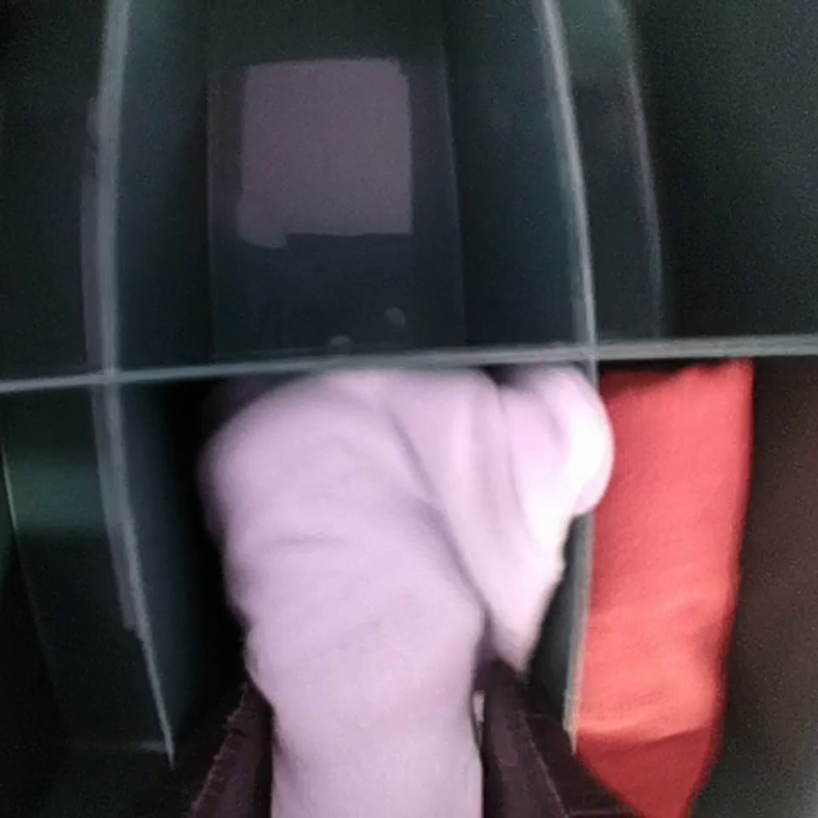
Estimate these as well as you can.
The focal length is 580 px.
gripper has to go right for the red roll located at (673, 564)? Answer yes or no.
yes

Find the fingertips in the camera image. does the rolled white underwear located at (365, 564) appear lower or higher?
higher

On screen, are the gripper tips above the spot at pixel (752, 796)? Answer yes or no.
yes

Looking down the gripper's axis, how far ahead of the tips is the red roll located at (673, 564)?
0.5 inches

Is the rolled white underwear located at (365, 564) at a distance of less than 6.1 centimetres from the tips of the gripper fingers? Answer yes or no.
yes

